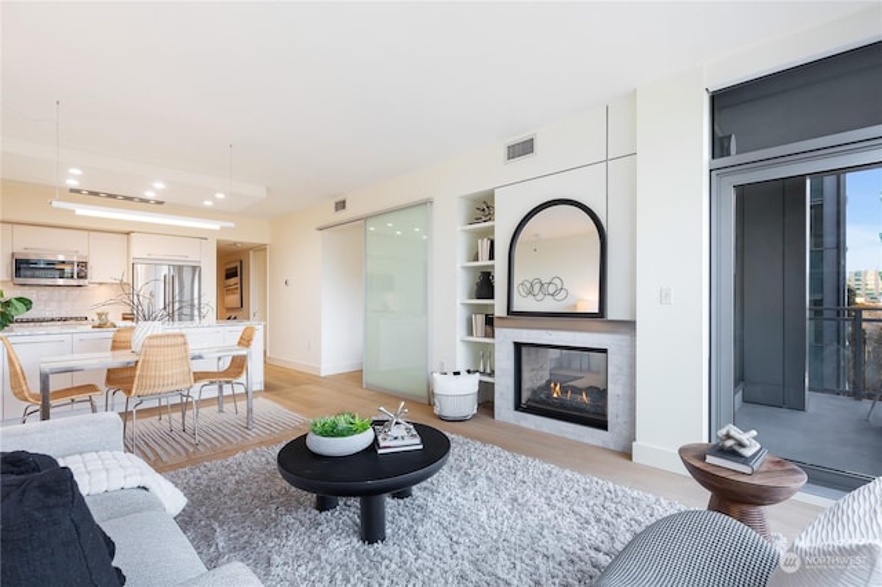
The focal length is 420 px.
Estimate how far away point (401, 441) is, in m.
2.271
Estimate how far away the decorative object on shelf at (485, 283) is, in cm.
459.4
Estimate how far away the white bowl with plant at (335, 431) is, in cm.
218.0
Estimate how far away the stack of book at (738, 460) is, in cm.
182.0
